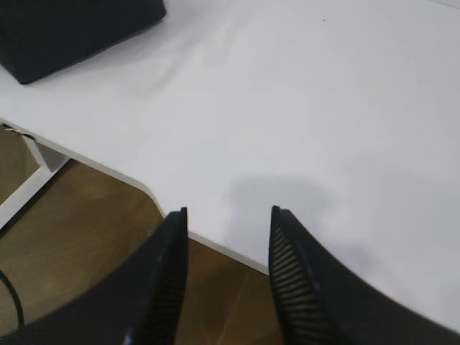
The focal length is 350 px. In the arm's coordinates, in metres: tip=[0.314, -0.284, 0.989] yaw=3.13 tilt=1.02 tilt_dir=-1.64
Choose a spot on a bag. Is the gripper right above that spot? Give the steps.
Bag: at (47, 35)
Going straight down, the gripper lands at: (199, 328)
Gap right in the image ~ -0.192 m
Gap up in the image ~ 0.314 m
Image right, in the arm's axes = (cos(yaw), sin(yaw)) = (cos(3.13), sin(3.13)) = (-1.000, 0.012)
Image up, in the arm's axes = (-sin(yaw), cos(yaw)) = (-0.012, -1.000)
Move = gap right * image right + gap up * image up = -0.192 * (-1.000, 0.012) + 0.314 * (-0.012, -1.000) = (0.188, -0.316) m
Goal = tip + move = (0.314, -0.284) + (0.188, -0.316) = (0.502, -0.600) m
Distance to move = sqrt(0.188**2 + (-0.316)**2) = 0.368 m
Lined up (within 0.02 m)? 0.368 >= 0.02, so no
